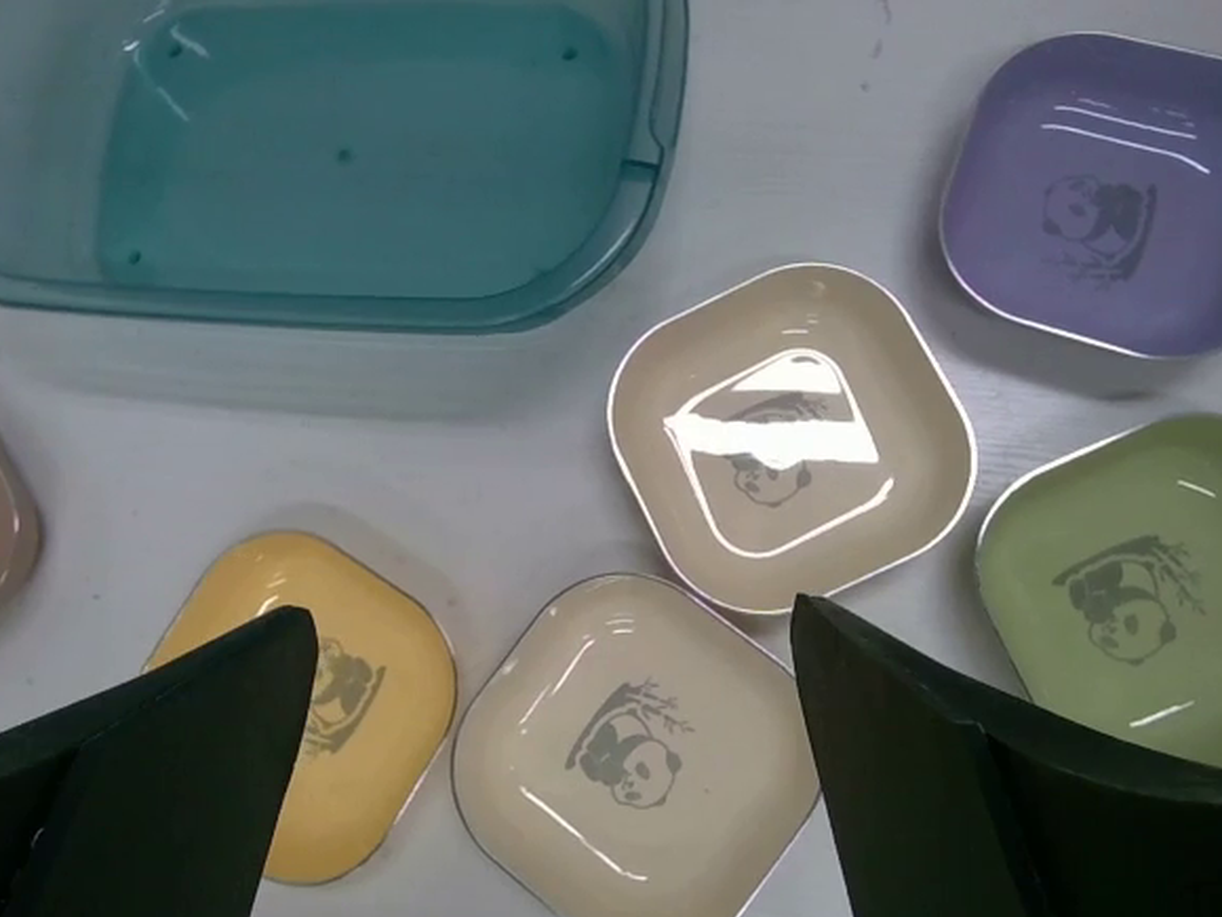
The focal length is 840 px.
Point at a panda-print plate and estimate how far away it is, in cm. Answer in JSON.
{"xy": [635, 774], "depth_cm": 38.8}
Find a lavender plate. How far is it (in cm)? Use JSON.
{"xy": [1098, 190], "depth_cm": 39.3}
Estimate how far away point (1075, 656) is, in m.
0.37
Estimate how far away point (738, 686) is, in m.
0.39
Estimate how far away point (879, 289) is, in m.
0.37
